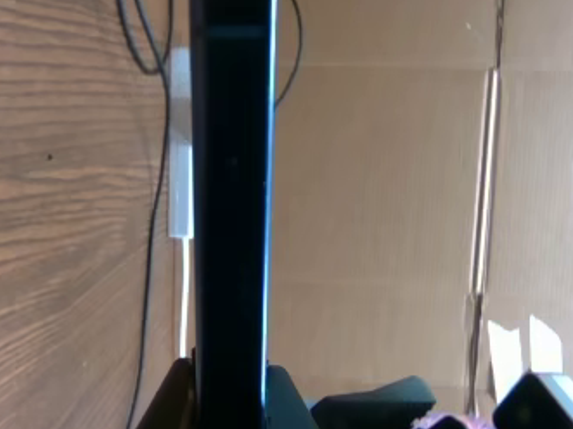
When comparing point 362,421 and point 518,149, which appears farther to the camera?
point 518,149

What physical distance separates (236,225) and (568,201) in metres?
1.032

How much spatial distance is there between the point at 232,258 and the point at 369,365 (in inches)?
40.00

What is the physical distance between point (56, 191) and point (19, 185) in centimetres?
4.5

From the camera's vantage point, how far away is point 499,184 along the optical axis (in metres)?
0.984

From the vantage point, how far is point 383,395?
341mm

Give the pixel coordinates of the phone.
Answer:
(234, 135)

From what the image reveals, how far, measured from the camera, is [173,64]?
57.3cm

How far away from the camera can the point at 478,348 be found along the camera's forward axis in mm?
1021

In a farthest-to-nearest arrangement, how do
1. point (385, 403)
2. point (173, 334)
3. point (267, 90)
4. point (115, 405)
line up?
point (173, 334) > point (115, 405) > point (385, 403) > point (267, 90)

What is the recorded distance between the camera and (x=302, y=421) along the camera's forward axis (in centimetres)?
7.3

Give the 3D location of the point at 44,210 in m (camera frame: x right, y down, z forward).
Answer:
(-0.145, -0.003, 0.324)

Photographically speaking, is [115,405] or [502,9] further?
[502,9]

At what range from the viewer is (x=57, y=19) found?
32.4cm

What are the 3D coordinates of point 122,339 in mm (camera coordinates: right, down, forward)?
(-140, 106, 470)

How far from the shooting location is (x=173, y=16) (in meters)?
0.571

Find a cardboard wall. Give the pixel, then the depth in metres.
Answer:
(516,135), 0.972 metres

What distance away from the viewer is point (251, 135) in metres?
0.063

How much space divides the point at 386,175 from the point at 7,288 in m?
0.781
